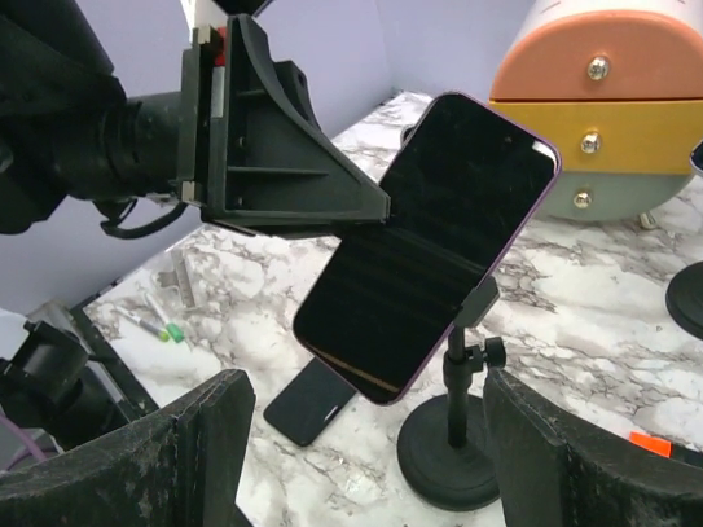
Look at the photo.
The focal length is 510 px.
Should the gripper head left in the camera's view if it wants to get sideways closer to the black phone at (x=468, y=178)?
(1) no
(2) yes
(1)
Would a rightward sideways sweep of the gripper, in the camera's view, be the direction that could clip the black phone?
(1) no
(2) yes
(2)
